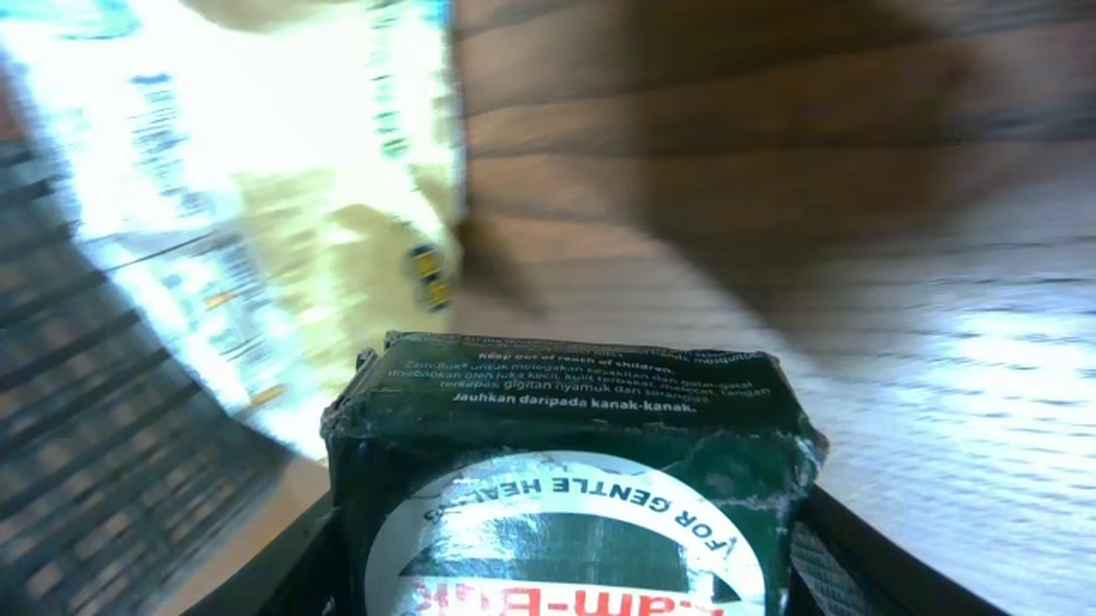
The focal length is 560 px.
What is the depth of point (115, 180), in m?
0.106
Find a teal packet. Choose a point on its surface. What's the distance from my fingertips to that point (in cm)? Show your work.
Where the fingertips would meet: at (541, 509), depth ≈ 9.5 cm
Teal packet: at (572, 478), depth ≈ 6.6 cm
Ahead = object depth − fingertip depth = 6.6 − 9.5 = -2.9 cm
Right of the fingertips ≈ 0.4 cm
Down from the fingertips ≈ -1.4 cm
Straight-line distance = √(ahead² + right² + down²) = √((-2.9)² + 0.4² + (-1.4)²) = 3.2 cm
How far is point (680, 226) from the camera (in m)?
0.120
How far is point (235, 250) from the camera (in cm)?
13.0
